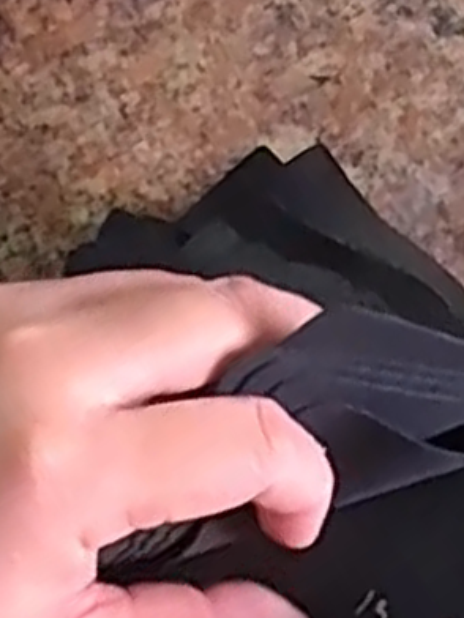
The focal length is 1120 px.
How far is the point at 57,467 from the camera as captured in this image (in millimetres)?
200

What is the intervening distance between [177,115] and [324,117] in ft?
0.153

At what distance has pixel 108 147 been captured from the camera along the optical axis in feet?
1.149

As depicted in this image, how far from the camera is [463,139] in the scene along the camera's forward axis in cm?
34.5

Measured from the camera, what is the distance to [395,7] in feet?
1.172

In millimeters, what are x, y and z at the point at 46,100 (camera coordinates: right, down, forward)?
(-59, -67, 356)

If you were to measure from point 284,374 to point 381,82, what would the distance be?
156 millimetres

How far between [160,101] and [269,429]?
16.5 cm

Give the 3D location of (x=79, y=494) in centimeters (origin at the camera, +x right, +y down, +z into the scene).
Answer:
(-2.6, 3.2, 20.1)

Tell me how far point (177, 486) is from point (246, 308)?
1.51 inches

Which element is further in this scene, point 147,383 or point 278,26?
point 278,26

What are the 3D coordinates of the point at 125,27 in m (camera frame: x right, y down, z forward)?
(-0.035, -0.092, 0.360)

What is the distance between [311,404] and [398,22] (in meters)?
0.172

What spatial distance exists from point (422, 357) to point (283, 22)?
0.170m

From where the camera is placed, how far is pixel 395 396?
0.233 meters

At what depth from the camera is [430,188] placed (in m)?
0.342

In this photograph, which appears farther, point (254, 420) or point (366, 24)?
point (366, 24)

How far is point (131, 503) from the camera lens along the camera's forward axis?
20.7cm

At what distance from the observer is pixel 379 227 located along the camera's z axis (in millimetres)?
292

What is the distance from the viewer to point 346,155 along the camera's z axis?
34.6cm
